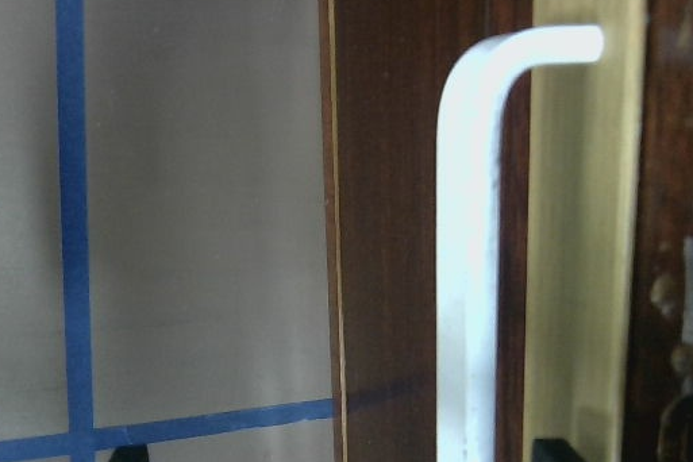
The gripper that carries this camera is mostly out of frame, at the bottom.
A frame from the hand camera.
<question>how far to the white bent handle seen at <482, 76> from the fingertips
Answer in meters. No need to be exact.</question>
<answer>0.10 m</answer>
